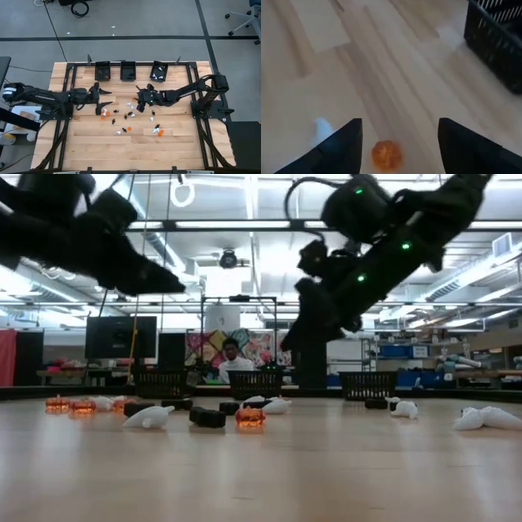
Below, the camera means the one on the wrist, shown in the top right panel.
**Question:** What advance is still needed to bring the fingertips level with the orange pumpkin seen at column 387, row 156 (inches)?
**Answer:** Around 2.1 in forward.

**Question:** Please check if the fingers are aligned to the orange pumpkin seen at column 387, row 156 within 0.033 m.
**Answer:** No

